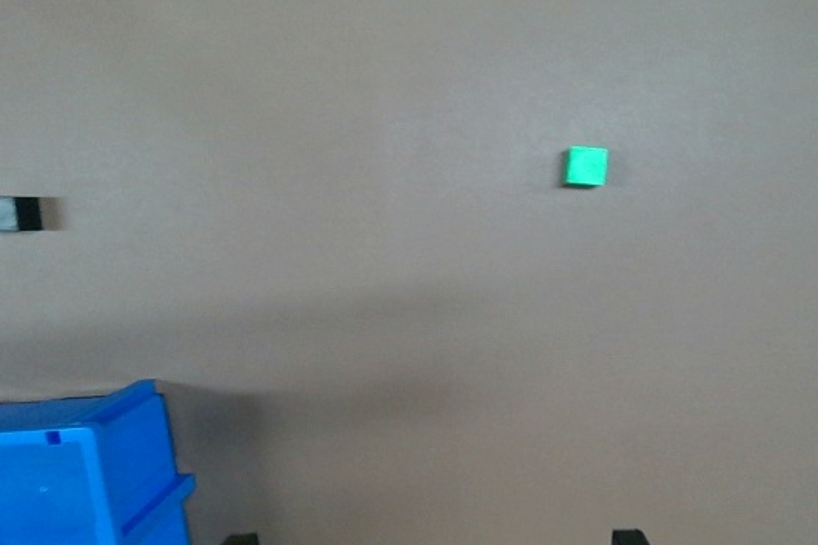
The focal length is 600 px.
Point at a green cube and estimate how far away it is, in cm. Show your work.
Position in the image: (587, 162)
Opposite edges: (584, 187), (588, 147)
Apparent size = sqrt((588 - 584)^2 + (187 - 147)^2) = 40 px
Physical size: about 3.8 cm
Distance from the camera = focal length * physical size / apparent size = 600 * 3.8 / 40 = 57.0 cm
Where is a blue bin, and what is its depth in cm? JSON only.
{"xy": [83, 534], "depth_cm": 71.0}
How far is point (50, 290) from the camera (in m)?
0.649
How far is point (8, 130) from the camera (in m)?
0.614
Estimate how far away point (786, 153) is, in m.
0.599
